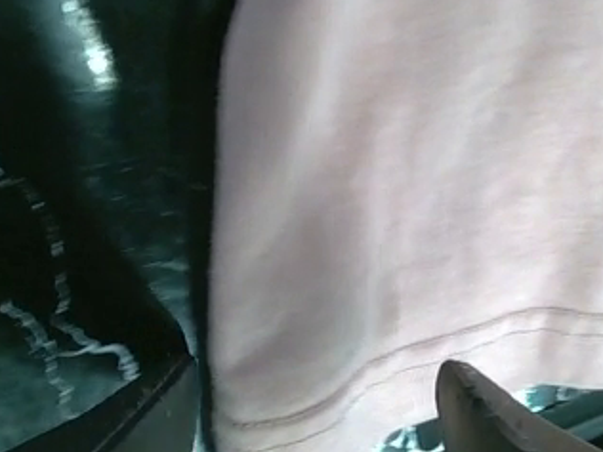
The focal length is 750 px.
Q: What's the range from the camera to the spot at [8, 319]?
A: The depth is 5.1 inches.
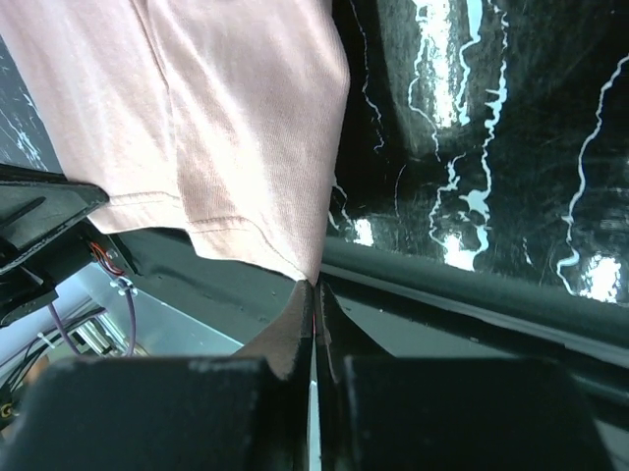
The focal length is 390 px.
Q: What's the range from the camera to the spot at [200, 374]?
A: The depth is 1.3 inches.
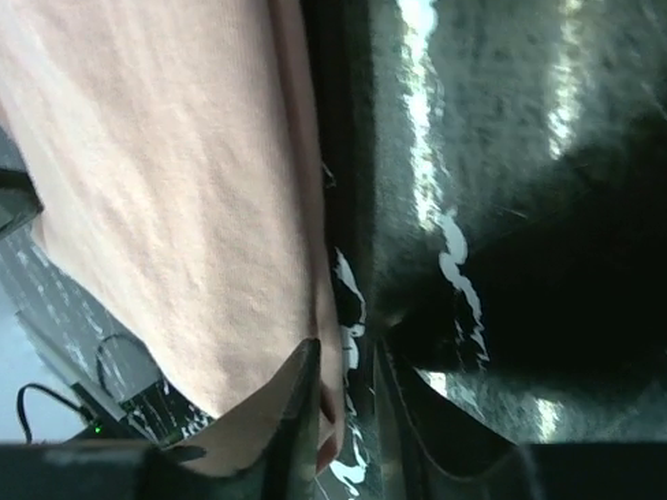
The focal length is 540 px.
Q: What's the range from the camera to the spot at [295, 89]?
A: The depth is 4.4 inches.
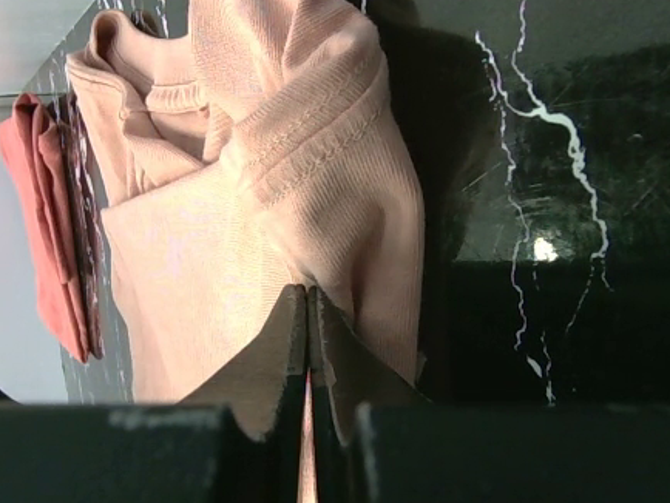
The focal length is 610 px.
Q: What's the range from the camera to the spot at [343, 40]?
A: The depth is 4.6 inches.
